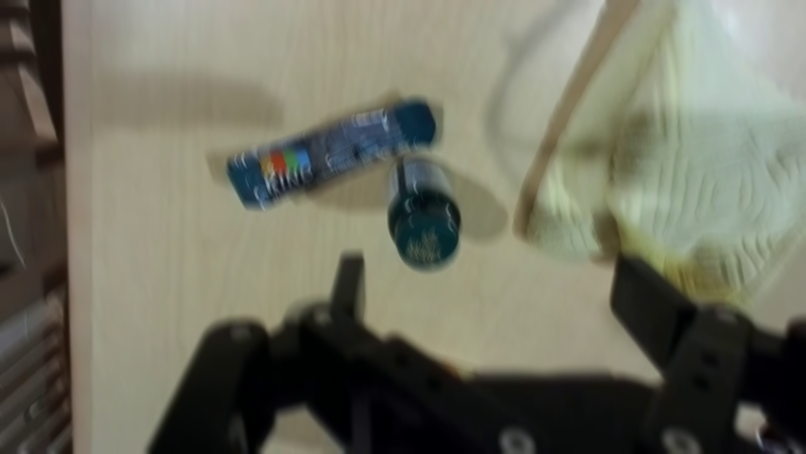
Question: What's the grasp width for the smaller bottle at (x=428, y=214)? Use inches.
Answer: 1.9

